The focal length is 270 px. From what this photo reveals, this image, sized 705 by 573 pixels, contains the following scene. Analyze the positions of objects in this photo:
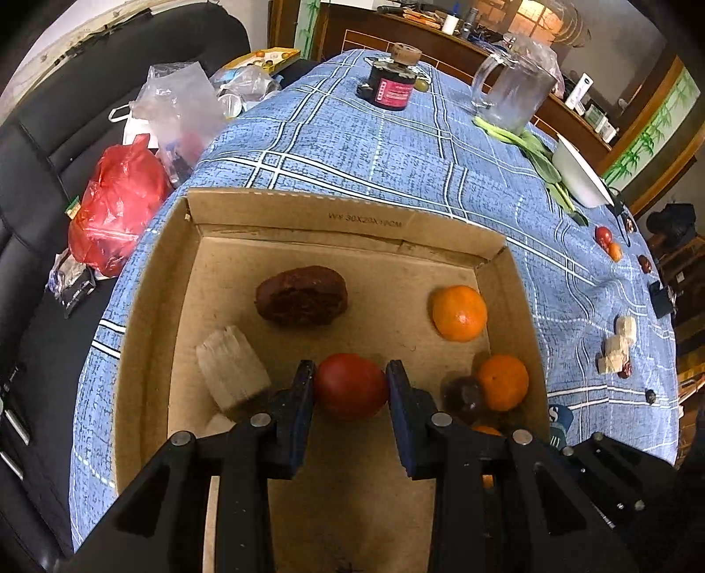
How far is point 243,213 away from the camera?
133 millimetres

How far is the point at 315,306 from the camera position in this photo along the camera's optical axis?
0.13 meters

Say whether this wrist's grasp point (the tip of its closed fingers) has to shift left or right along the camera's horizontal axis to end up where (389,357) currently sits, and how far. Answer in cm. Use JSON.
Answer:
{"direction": "right", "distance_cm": 2.1}

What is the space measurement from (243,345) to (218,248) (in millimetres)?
72

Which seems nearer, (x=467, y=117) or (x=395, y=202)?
(x=395, y=202)

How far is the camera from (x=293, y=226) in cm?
14.4

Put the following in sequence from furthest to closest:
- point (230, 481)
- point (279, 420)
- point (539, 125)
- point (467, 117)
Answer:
point (539, 125), point (467, 117), point (279, 420), point (230, 481)

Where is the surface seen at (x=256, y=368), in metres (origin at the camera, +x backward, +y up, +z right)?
(-0.104, -0.029, -0.039)

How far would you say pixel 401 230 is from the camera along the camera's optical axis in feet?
0.50

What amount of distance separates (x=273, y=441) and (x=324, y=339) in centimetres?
7.1

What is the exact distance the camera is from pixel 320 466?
0.11m

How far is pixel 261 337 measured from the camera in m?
0.13

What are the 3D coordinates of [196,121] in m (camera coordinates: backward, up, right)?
(-0.408, 0.365, -0.324)

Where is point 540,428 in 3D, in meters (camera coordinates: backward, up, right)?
(-0.116, -0.077, 0.111)

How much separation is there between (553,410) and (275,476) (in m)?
0.20

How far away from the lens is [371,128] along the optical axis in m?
0.24

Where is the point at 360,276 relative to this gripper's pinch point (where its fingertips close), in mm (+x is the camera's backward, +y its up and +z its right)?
(-30, 47, 6)

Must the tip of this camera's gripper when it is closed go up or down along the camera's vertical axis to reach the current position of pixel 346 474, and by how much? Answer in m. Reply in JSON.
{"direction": "down", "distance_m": 0.051}

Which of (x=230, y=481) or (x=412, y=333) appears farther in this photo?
(x=412, y=333)

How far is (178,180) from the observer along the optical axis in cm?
47.2

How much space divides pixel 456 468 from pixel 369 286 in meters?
0.12

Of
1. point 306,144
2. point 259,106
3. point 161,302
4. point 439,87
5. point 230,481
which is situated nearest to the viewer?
point 230,481

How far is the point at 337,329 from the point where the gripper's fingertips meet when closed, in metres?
0.02

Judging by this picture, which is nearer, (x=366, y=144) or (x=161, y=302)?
(x=161, y=302)

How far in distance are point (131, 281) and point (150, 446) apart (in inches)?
3.92

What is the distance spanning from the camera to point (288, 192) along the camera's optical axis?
127mm

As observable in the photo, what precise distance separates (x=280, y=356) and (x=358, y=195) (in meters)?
0.13
